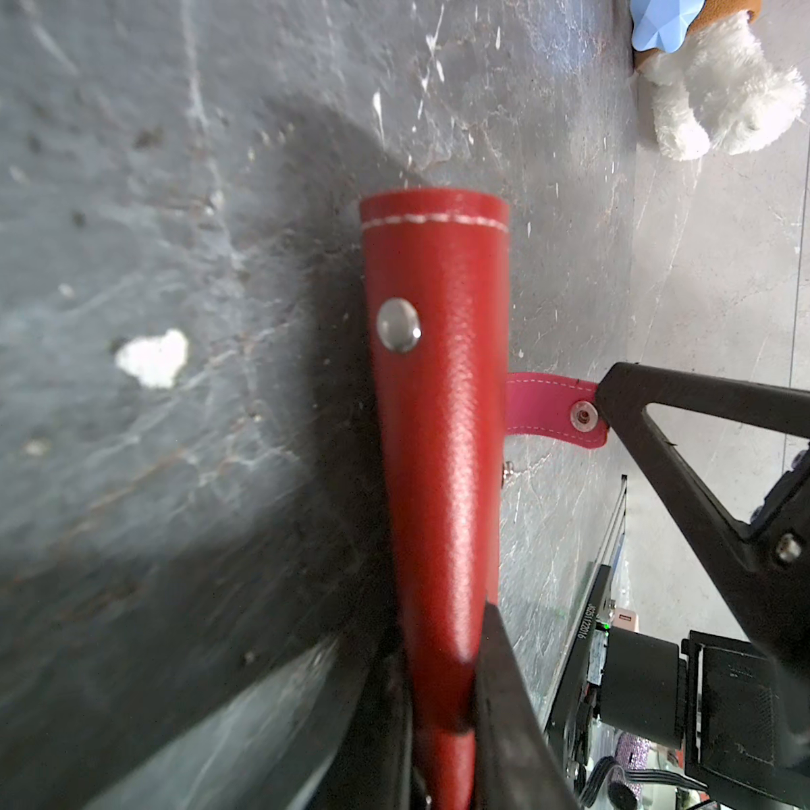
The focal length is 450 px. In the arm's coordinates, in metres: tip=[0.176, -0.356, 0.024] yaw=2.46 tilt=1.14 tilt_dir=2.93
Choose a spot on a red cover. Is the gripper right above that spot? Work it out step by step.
Red cover: pixel (443, 285)
Going straight down, the gripper lands at: (381, 627)
Gap right in the picture ~ -0.022 m (measured parallel to the ground, though from here the point appears right of the landing spot)
Gap up in the picture ~ 0.066 m
Picture right, in the arm's axes = (cos(yaw), sin(yaw)) = (cos(2.46), sin(2.46)) = (-0.777, 0.630)
Picture up, in the arm's axes = (-sin(yaw), cos(yaw)) = (-0.630, -0.777)
Move = gap right * picture right + gap up * picture up = -0.022 * (-0.777, 0.630) + 0.066 * (-0.630, -0.777) = (-0.024, -0.065) m
New position = tip + move = (0.176, -0.356) + (-0.024, -0.065) = (0.152, -0.421) m
Distance to move = sqrt((-0.024)**2 + (-0.065)**2) = 0.069 m
Lined up (within 0.02 m)? 0.069 >= 0.02, so no
